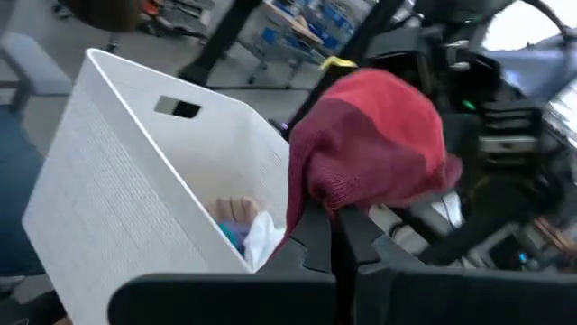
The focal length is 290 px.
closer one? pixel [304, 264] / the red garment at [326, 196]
pixel [304, 264]
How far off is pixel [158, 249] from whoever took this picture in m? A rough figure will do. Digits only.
0.22
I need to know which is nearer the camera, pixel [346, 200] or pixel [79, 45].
pixel [346, 200]
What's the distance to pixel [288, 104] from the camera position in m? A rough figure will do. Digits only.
4.15
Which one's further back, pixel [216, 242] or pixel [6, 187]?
pixel [6, 187]
